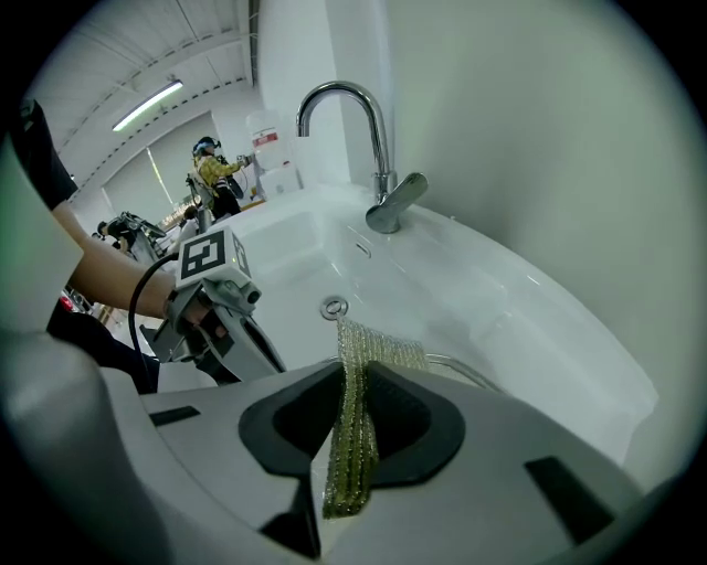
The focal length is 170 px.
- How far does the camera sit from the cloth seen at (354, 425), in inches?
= 3.6
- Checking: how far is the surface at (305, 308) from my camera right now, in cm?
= 39.5
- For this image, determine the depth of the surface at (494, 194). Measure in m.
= 0.257
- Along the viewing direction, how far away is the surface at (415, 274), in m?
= 0.241
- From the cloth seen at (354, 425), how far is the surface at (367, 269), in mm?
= 271
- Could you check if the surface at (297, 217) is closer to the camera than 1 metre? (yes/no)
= yes
